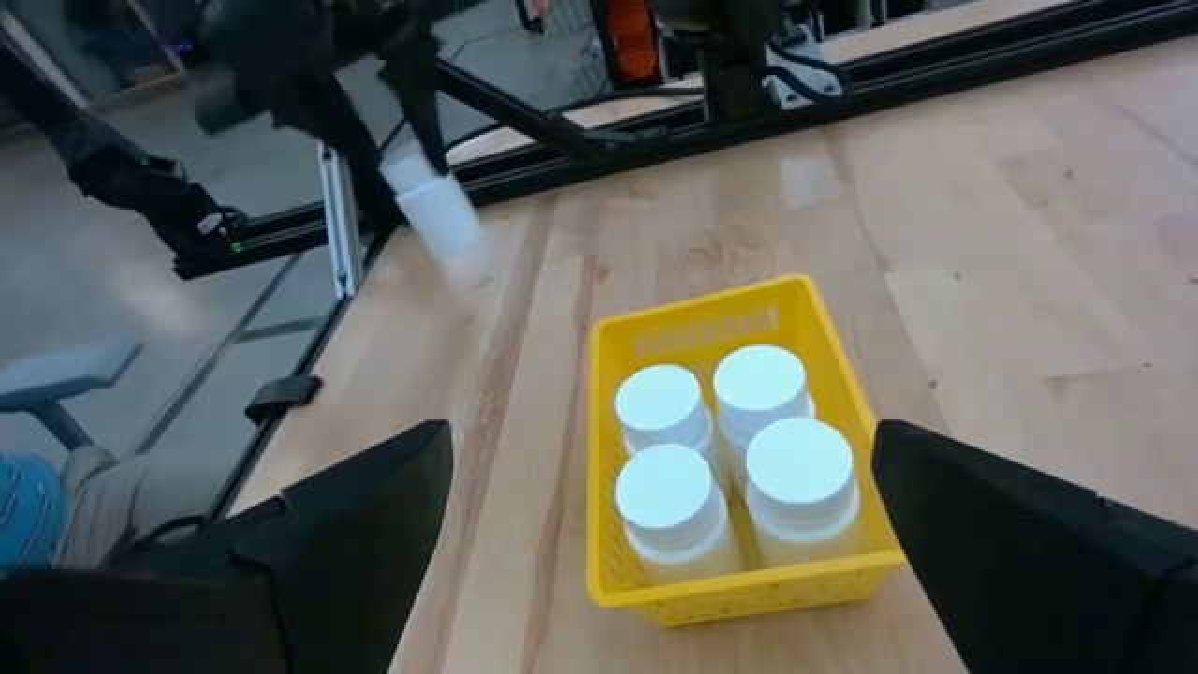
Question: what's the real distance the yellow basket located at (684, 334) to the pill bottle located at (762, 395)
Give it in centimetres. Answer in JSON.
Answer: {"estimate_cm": 8.4}

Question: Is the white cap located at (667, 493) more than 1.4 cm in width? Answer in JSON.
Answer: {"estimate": true}

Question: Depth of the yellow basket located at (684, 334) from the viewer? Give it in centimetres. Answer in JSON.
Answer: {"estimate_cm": 31.1}

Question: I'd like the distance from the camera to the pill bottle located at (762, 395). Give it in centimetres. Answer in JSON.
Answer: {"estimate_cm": 23.3}

